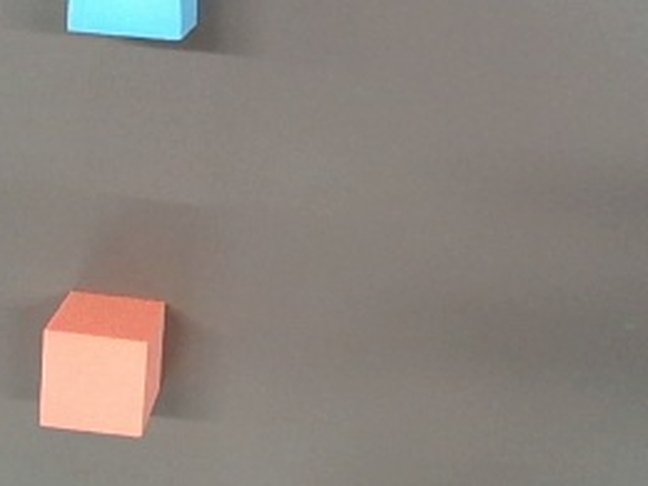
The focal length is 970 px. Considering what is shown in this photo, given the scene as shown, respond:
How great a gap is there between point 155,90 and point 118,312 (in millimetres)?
136

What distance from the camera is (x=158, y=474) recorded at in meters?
0.650

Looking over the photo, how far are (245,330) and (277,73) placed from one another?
165mm

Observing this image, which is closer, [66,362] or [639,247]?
[66,362]

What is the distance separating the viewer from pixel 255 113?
1.863ft

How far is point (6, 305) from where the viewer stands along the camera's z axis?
610 mm

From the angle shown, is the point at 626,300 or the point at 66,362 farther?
the point at 626,300

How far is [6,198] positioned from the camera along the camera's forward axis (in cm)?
58.6

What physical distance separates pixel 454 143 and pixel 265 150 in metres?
0.113

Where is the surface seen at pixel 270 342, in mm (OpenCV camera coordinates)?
(-34, 62, 617)

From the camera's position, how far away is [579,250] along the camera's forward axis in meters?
0.595

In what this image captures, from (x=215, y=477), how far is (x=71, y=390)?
5.34 inches

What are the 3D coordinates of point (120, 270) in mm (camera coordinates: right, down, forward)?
(-126, 16, 602)

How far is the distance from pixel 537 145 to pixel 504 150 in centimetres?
1.9

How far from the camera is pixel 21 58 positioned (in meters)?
0.558

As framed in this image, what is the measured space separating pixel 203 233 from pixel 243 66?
0.106 meters

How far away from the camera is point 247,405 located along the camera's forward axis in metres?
0.633

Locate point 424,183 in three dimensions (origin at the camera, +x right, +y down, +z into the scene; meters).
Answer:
(0.061, -0.037, 0.581)

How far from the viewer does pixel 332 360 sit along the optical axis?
62.1 centimetres

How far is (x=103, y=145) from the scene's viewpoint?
57.5cm
